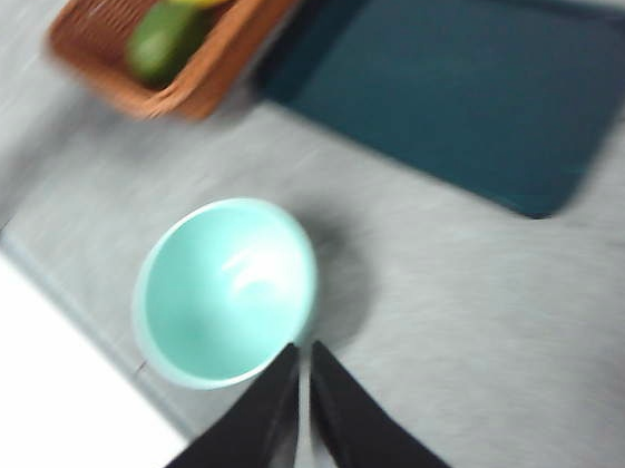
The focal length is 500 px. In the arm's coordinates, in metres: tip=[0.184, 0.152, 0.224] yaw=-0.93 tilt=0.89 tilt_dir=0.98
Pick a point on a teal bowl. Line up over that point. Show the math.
Teal bowl: pixel (225, 291)
Going straight down, the gripper lands at: (433, 430)
Error right in the image ~ -0.139 m
Error up in the image ~ 0.098 m
Image right, in the arm's axes = (cos(yaw), sin(yaw)) = (cos(-0.93), sin(-0.93)) = (0.598, -0.802)
Image up, in the arm's axes = (-sin(yaw), cos(yaw)) = (0.802, 0.598)
Move = error right * image right + error up * image up = -0.139 * (0.598, -0.802) + 0.098 * (0.802, 0.598) = (-0.005, 0.170) m
New position = tip + move = (0.184, 0.152) + (-0.005, 0.170) = (0.179, 0.322) m
Distance to move = sqrt((-0.005)**2 + 0.170**2) = 0.170 m
Lined up before moving (within 0.02 m)? 0.170 >= 0.02, so no
